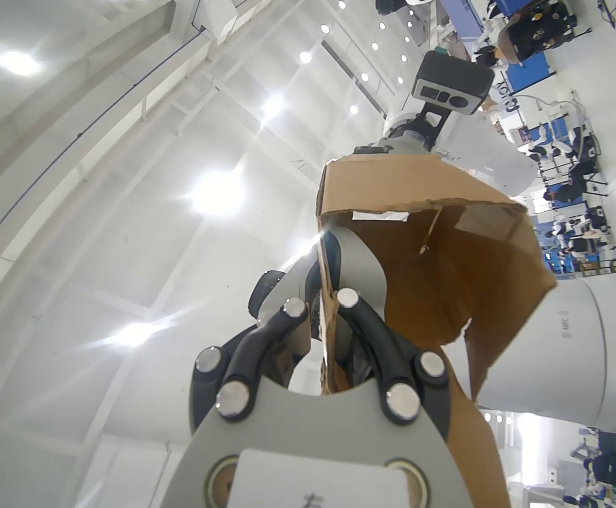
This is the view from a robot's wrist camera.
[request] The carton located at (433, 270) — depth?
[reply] 17cm
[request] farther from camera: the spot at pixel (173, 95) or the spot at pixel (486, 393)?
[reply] the spot at pixel (173, 95)
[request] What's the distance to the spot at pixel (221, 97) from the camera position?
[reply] 418cm
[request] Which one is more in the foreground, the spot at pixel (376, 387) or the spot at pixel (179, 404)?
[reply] the spot at pixel (376, 387)
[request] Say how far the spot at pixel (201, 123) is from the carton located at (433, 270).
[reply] 491cm
